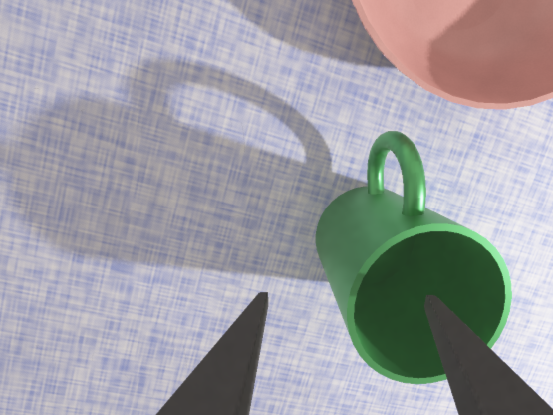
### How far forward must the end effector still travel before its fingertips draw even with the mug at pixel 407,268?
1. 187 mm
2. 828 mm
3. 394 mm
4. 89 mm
4

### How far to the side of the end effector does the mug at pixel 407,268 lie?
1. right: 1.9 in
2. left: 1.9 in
1

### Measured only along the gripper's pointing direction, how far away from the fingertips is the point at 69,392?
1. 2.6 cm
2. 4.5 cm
2

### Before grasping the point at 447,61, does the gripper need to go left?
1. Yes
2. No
2

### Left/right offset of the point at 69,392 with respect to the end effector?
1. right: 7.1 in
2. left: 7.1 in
2

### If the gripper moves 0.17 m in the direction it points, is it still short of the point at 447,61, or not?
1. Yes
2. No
2

